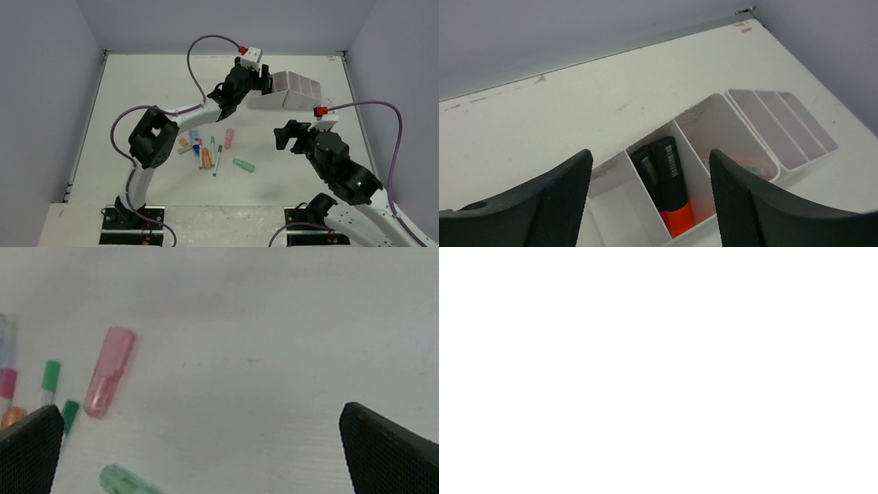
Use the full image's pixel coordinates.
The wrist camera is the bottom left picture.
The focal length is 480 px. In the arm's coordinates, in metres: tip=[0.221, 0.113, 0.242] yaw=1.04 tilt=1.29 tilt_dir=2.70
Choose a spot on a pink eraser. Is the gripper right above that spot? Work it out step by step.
Pink eraser: pixel (109, 369)
Spot straight below the gripper: (302, 485)
Gap right in the image ≈ -0.163 m
Gap up in the image ≈ 0.105 m
Image right, in the arm's axes = (cos(yaw), sin(yaw)) = (cos(1.04), sin(1.04)) = (0.506, 0.862)
Image up, in the arm's axes = (-sin(yaw), cos(yaw)) = (-0.862, 0.506)
Move = gap right × image right + gap up × image up = -0.163 × (0.506, 0.862) + 0.105 × (-0.862, 0.506) = (-0.173, -0.087) m
Goal = tip + move = (0.221, 0.113) + (-0.173, -0.087) = (0.048, 0.026) m
Distance to move = √((-0.173)² + (-0.087)²) = 0.194 m
Lined up (within 0.02 m)? 0.194 ≥ 0.02, so no
